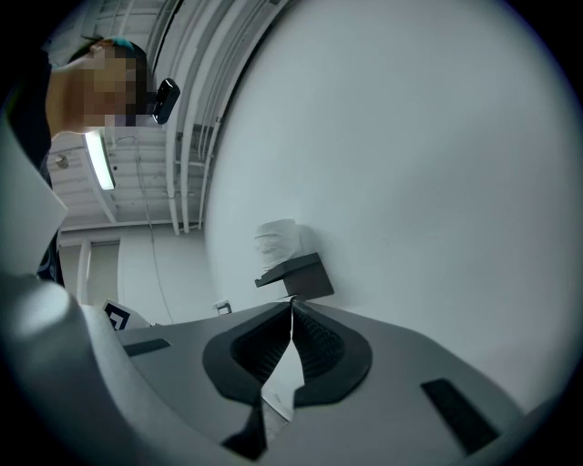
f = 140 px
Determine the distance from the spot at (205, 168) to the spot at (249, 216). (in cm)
About 132 cm.

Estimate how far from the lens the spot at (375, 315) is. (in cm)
Roughly 20 cm.

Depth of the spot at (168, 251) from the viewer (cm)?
The spot at (168, 251) sits about 195 cm away.

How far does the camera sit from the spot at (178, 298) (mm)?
About 1690 mm.

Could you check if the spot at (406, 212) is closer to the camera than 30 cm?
yes

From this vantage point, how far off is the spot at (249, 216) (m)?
It's 0.59 m away.

